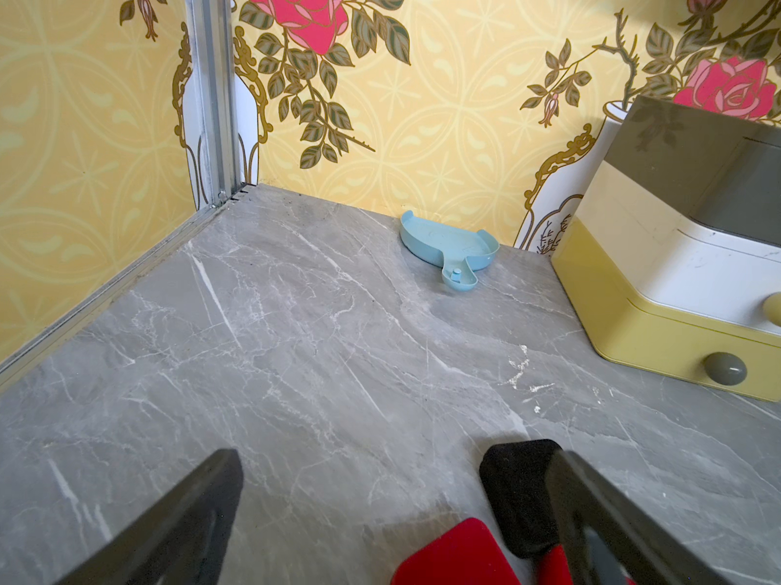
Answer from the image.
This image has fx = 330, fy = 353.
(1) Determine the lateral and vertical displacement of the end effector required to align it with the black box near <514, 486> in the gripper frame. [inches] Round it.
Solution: Right 3 inches; down 4 inches
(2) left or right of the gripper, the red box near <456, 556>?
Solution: Right
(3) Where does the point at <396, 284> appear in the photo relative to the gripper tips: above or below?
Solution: Above
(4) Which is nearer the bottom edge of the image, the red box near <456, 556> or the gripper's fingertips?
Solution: The red box near <456, 556>
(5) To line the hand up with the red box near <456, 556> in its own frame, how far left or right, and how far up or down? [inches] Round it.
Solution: Right 1 inch; down 4 inches
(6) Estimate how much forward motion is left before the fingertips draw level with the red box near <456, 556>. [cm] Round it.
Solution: 3 centimeters
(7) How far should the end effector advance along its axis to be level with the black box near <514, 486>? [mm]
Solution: 63 millimeters
